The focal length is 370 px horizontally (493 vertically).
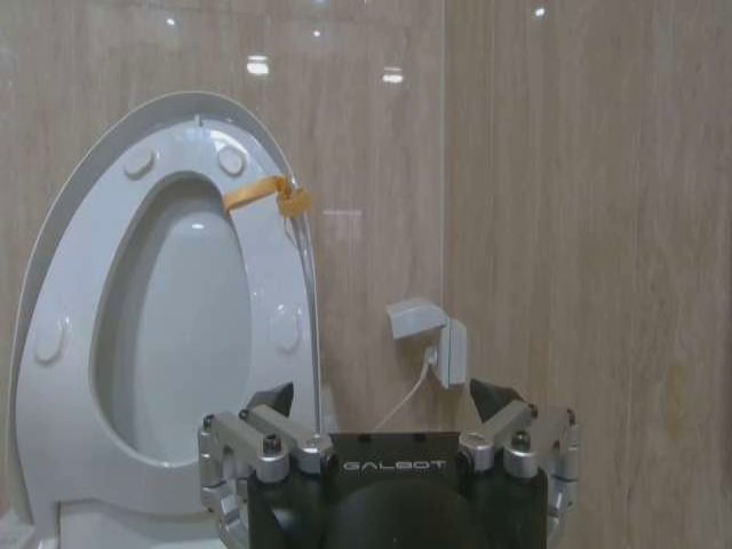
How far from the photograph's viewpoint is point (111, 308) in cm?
49.4

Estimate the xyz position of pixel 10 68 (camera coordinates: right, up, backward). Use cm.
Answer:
(-70.8, 30.9, -72.1)

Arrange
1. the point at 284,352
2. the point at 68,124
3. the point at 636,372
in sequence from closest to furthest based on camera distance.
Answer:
the point at 636,372 → the point at 284,352 → the point at 68,124

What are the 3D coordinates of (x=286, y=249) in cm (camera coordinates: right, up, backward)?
(-11.7, 3.0, -51.3)

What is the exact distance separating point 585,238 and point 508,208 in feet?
0.638

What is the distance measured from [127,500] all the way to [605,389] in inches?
21.84

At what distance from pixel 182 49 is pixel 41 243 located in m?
0.444

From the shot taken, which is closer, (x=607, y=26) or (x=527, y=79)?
(x=607, y=26)

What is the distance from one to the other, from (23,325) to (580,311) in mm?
698

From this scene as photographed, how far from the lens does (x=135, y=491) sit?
1.408ft

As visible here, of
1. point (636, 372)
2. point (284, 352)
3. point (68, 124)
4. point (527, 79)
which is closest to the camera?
point (636, 372)

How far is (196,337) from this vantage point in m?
0.537

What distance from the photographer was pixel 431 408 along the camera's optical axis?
83.1 centimetres

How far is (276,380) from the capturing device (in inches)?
18.44

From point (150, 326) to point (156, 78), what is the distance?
0.459 metres

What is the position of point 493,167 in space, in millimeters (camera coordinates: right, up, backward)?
(226, 154, -681)

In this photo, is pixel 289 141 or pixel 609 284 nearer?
pixel 609 284

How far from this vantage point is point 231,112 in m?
0.580

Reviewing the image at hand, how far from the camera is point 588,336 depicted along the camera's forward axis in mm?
438

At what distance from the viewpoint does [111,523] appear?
421 millimetres

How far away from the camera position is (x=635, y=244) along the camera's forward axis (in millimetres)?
370

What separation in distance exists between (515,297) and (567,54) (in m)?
0.276

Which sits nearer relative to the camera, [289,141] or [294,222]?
[294,222]
